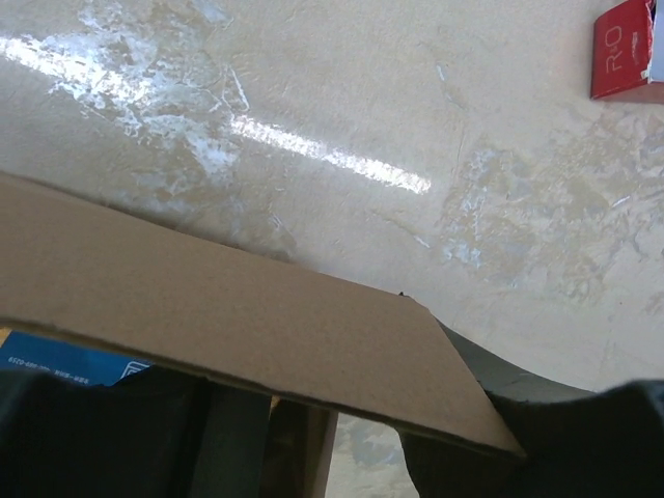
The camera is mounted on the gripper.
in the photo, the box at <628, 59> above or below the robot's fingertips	above
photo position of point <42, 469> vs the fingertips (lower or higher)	lower
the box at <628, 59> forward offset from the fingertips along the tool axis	0.150 m
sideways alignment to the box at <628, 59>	right 0.164 m
